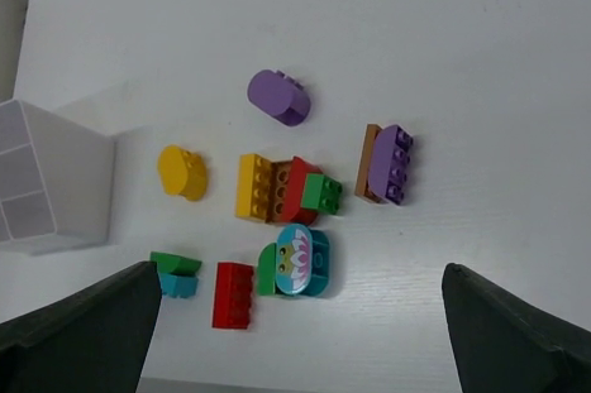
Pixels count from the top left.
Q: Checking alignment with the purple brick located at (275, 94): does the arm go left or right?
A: left
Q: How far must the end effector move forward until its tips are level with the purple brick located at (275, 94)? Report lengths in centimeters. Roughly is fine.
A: 32
